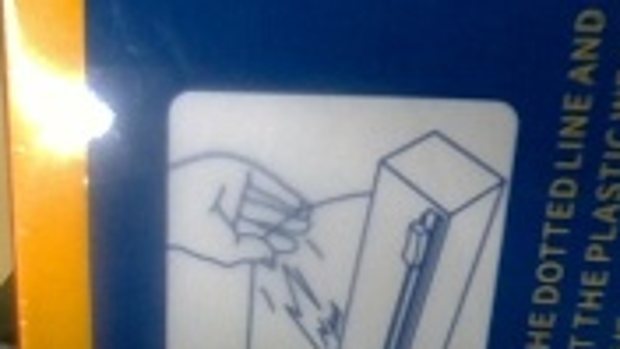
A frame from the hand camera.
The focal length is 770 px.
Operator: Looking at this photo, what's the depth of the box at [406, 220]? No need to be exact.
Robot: about 6 centimeters
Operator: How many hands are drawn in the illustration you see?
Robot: There is one hand in the drawing.
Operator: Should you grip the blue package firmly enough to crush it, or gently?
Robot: Gently
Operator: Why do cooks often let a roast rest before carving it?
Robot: So it keeps more juice
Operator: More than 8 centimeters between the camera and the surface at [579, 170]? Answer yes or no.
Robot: no
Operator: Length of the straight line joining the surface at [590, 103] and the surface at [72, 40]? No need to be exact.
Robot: about 4 centimeters
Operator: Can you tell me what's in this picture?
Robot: It is a blurry, sideways close-up of blue and orange packaging with yellowish text about plastic and a white panel showing a line drawing of a hand and a long box.
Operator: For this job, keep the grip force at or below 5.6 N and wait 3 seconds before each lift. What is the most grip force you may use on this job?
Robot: You may use at most 5.6 N of grip force.
